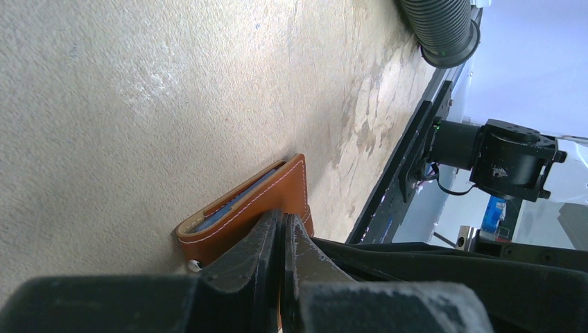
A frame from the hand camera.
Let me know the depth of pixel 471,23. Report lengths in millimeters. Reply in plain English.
Roughly 272 millimeters.
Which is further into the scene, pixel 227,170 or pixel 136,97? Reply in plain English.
Pixel 227,170 is deeper.
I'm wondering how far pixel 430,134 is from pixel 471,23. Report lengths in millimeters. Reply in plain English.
Estimated: 170 millimeters.
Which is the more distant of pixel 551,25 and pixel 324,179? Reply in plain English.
Pixel 551,25 is the farther one.
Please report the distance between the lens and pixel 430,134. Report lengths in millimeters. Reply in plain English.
It's roughly 416 millimeters from the lens.
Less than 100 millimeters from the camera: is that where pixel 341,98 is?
No
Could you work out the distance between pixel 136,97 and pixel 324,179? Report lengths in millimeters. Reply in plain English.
~147 millimeters
